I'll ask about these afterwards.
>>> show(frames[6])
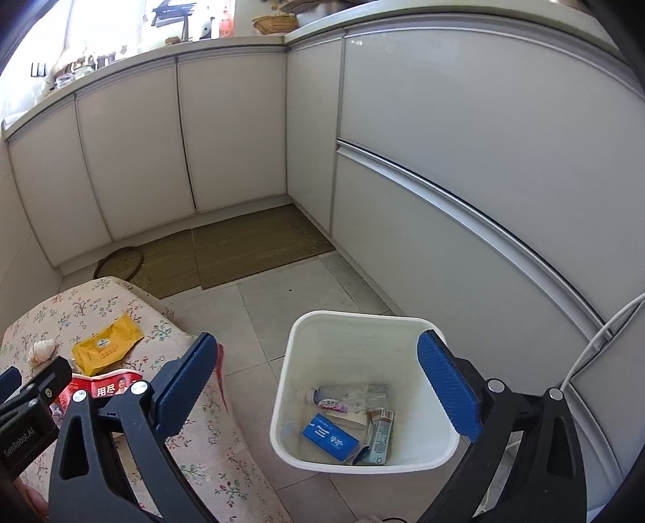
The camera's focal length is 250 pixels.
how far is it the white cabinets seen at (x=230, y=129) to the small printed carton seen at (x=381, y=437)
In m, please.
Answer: ~1.025 m.
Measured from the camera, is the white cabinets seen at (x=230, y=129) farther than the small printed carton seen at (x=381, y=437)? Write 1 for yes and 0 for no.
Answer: 1
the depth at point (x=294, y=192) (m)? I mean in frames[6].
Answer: ~0.996 m.
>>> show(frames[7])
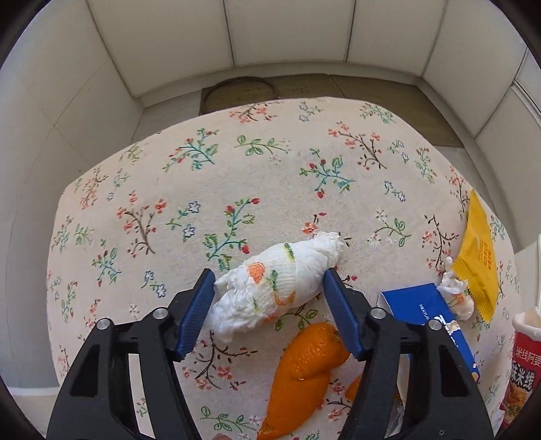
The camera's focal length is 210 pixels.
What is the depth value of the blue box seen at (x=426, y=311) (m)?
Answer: ~0.097 m.
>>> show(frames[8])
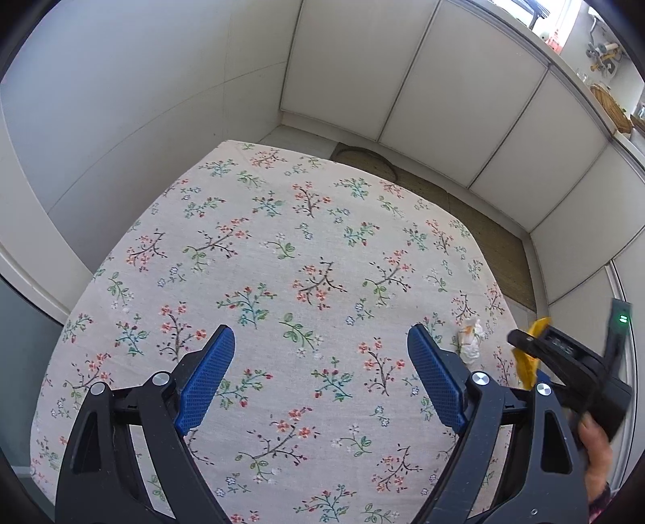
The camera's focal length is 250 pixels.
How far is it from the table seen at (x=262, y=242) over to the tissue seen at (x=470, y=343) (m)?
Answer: ~0.267 m.
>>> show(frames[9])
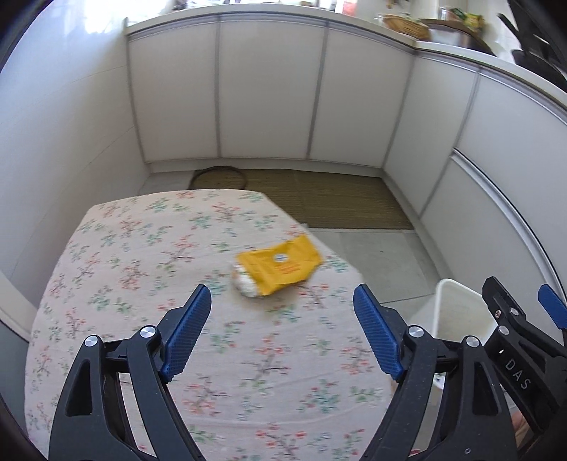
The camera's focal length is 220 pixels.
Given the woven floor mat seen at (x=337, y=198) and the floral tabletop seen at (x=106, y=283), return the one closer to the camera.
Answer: The floral tabletop.
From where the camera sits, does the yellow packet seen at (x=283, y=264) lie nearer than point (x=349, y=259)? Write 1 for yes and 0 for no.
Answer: 1
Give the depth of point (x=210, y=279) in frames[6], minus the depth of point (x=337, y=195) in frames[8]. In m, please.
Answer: 0.438 m.
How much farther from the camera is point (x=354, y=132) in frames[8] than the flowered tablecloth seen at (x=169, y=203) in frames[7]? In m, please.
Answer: 0.679 m.
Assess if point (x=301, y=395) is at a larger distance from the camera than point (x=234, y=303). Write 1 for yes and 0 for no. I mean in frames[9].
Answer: 0
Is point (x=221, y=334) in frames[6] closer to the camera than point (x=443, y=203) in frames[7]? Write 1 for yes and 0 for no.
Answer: 0
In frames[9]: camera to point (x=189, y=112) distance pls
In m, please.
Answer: ~0.751 m.
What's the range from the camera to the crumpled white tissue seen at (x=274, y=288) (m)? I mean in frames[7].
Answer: ~0.099 m.
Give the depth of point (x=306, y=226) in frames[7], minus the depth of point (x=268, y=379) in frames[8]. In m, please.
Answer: -0.061 m.
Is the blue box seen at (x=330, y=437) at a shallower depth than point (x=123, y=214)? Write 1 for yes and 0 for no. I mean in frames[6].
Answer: 1
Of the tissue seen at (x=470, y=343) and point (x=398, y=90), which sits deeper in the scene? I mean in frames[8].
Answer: Point (x=398, y=90).
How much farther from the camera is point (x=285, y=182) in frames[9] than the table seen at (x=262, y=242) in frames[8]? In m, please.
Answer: 0.700 m.
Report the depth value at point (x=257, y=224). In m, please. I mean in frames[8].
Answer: ~0.281 m.
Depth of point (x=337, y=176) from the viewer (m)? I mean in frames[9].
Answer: ~1.052 m.
